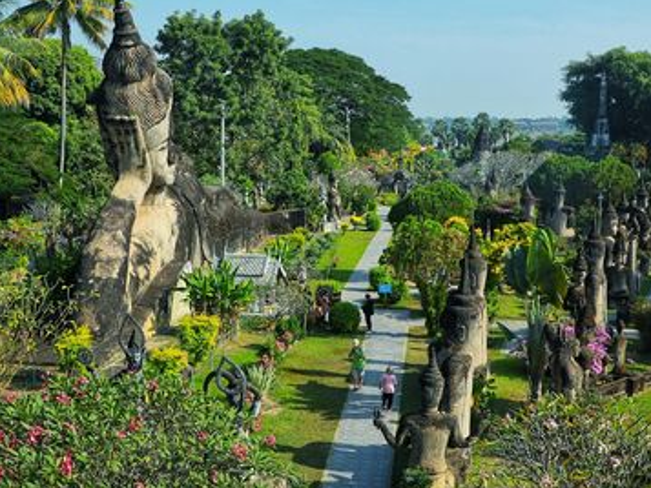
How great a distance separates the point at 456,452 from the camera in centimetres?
1506

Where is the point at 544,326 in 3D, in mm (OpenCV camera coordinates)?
(4496, 1704, 18427)

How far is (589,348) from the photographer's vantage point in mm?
17720

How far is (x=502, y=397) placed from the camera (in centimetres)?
2041

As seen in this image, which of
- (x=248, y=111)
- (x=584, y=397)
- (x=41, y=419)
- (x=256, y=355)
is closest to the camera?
(x=41, y=419)

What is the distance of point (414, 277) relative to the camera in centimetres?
2955

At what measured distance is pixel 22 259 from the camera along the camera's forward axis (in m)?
28.1

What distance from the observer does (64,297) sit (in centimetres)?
2264

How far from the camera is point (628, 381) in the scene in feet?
67.6

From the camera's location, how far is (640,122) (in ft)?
256

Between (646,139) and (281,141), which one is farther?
(646,139)

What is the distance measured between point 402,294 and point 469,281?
15.1 meters

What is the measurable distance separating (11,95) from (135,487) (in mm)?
34274

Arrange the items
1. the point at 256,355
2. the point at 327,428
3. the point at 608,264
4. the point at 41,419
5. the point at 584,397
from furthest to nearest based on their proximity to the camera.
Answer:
the point at 608,264
the point at 256,355
the point at 327,428
the point at 584,397
the point at 41,419

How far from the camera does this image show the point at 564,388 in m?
16.3

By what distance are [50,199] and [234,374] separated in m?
25.9

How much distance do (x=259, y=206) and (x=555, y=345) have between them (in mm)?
38381

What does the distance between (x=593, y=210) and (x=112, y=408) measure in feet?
122

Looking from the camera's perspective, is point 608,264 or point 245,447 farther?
point 608,264

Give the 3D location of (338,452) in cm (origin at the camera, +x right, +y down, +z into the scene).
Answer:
(24, 388, 1672)

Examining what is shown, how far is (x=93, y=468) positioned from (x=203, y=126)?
39.9 metres

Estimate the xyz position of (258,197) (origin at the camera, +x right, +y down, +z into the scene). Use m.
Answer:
(-4.03, -2.78, 53.71)

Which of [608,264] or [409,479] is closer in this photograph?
[409,479]
